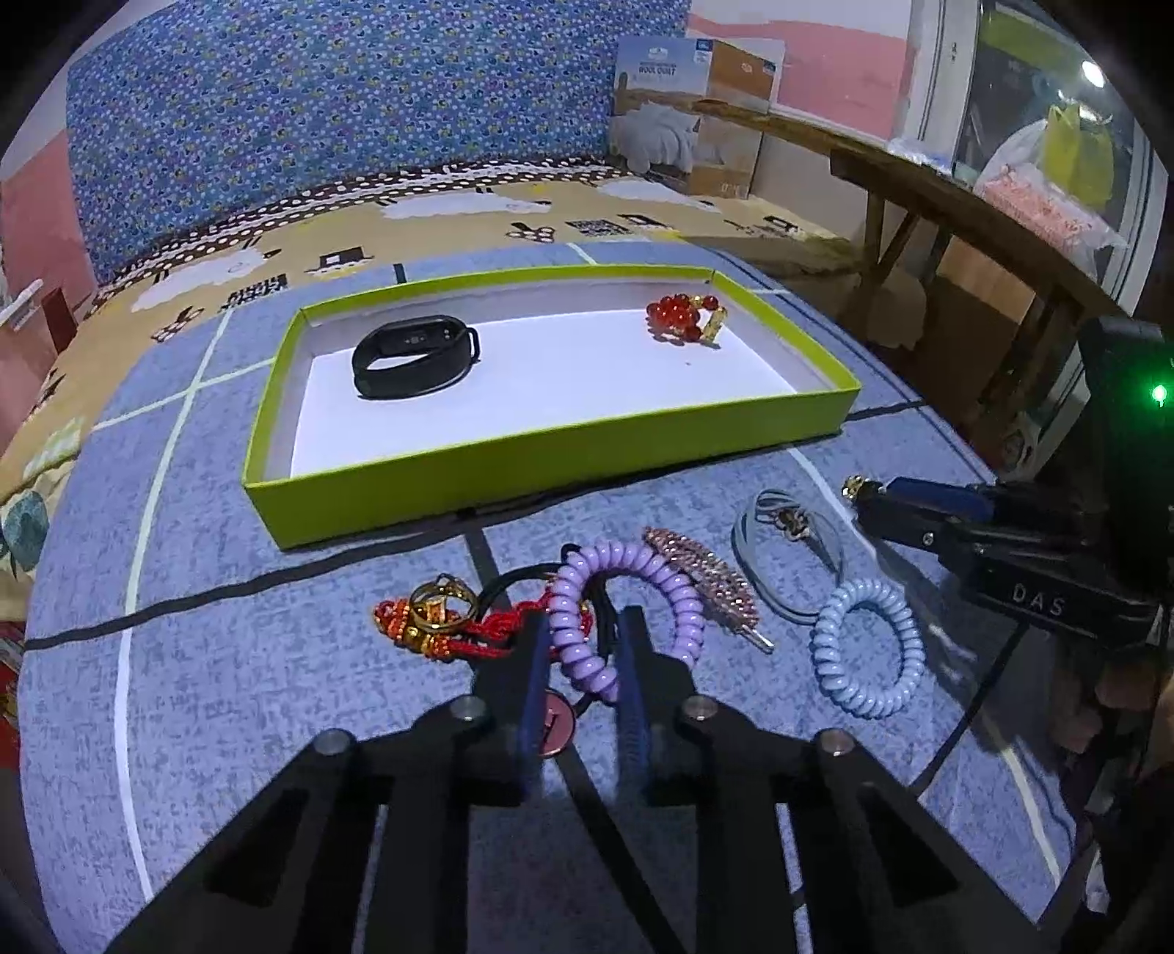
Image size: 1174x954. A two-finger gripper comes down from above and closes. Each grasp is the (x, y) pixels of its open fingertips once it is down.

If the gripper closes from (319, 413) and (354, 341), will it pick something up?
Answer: No

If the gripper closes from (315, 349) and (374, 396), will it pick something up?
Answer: No

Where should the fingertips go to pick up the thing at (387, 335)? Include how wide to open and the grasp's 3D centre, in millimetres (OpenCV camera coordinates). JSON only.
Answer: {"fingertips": [[343, 360], [491, 363]], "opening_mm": 84, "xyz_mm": [-87, -75, 216]}

